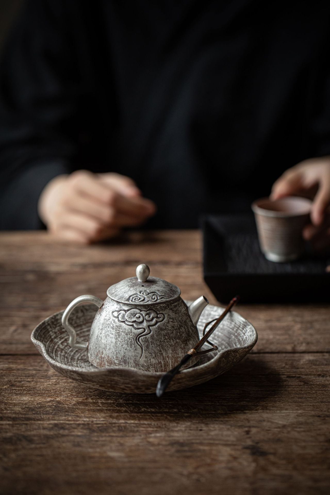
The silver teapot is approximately 101 mm in width.
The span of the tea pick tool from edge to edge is 11 mm.
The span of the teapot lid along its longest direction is 57 mm.
